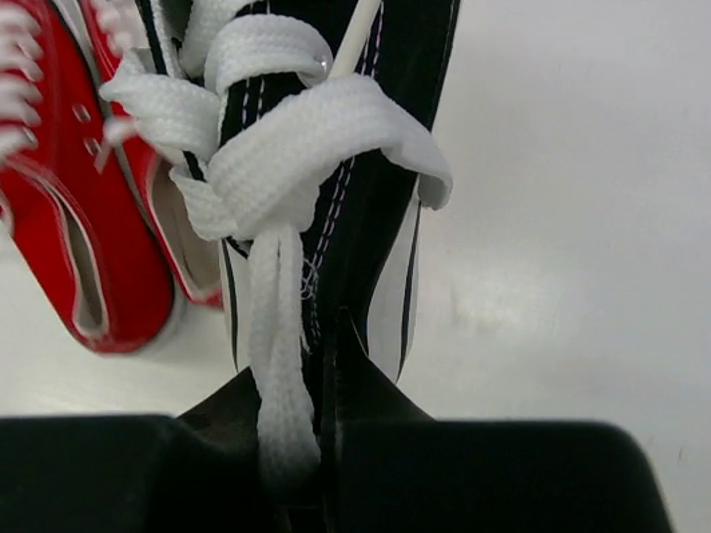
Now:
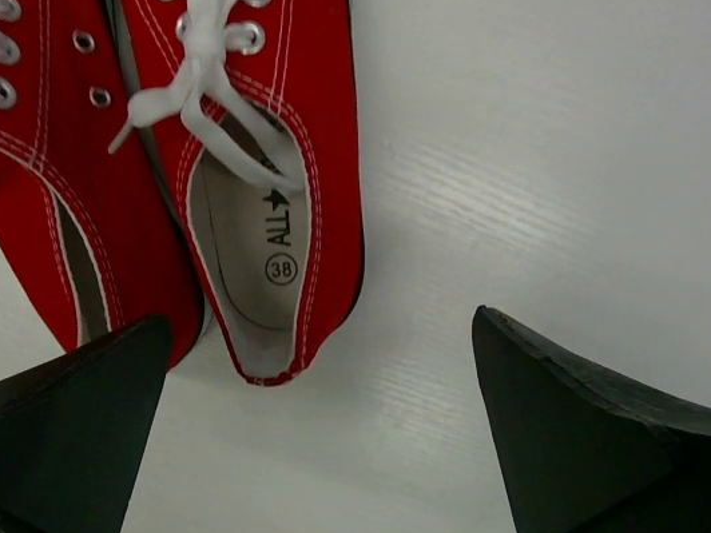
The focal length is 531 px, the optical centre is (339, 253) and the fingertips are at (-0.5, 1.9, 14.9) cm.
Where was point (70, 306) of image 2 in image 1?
[72, 284]
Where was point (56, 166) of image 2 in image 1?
[65, 185]
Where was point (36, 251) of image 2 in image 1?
[50, 248]
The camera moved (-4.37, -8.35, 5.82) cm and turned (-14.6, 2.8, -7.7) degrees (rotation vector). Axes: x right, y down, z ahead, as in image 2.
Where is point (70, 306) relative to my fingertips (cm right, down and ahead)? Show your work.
Match in image 1: (72, 284)
Lens distortion: small
With the camera's turn undone = (72, 284) rotated by (14.6, -2.8, 7.7) degrees = (38, 106)
Shift in y = 106 − 306 = -200 px
Pixels from centre = 106 − 253 = -147 px
Depth = (focal length × move down − pixels from centre × move ahead) ÷ shift = (531 × (-8.35) − (-147) × 5.82) ÷ (-200) = (-4433.85 − (-855.54)) ÷ (-200) = -3578.31 ÷ (-200) = 17.9 cm
Right of the camera = (x − centre x) × depth ÷ focal length = (70 − 339) × 17.9 ÷ 531 = -9.1 cm
Down from the camera = (y − centre y) × depth ÷ focal length = (306 − 253) × 17.9 ÷ 531 = 1.8 cm
From the fingertips = (right, down, depth) − fingertips = (-9.1, 1.8, 17.9) − (-0.5, 1.9, 14.9) = (-8.6, -0.1, 3.0) cm
If I closed now, would that point be between the fingertips? no
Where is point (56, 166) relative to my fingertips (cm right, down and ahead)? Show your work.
Match in image 1: (65, 185)
Lens distortion: small
With the camera's turn undone = (65, 185) rotated by (14.6, -2.8, 7.7) degrees = (30, -8)
Shift in y = -8 − 166 = -174 px
Pixels from centre = -8 − 253 = -261 px
Depth = (focal length × move down − pixels from centre × move ahead) ÷ shift = (531 × (-8.35) − (-261) × 5.82) ÷ (-174) = (-4433.85 − (-1519.02)) ÷ (-174) = -2914.83 ÷ (-174) = 16.8 cm
Right of the camera = (x − centre x) × depth ÷ focal length = (56 − 339) × 16.8 ÷ 531 = -9.0 cm
Down from the camera = (y − centre y) × depth ÷ focal length = (166 − 253) × 16.8 ÷ 531 = -2.8 cm
From the fingertips = (right, down, depth) − fingertips = (-9.0, -2.8, 16.8) − (-0.5, 1.9, 14.9) = (-8.5, -4.7, 1.9) cm
If I closed now, would that point be between the fingertips? no
